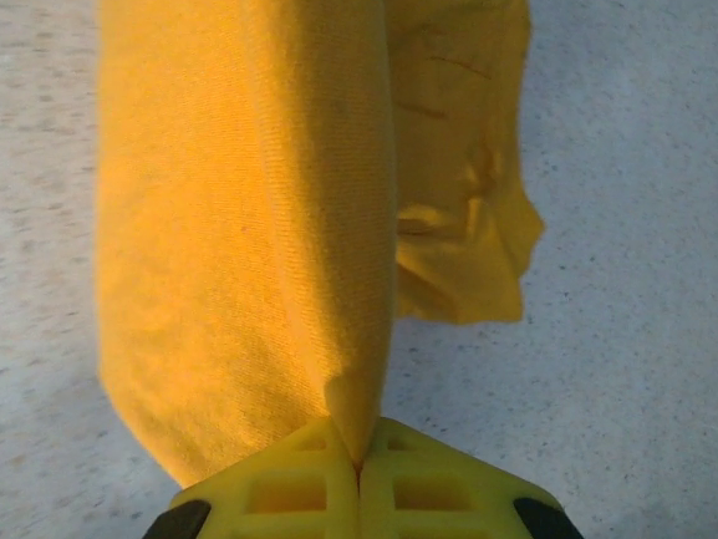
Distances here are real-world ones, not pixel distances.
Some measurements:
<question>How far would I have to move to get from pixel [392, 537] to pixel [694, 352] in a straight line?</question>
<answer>483 millimeters</answer>
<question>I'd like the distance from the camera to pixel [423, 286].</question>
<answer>289 millimeters</answer>
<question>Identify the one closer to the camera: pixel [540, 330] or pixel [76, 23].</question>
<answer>pixel [76, 23]</answer>
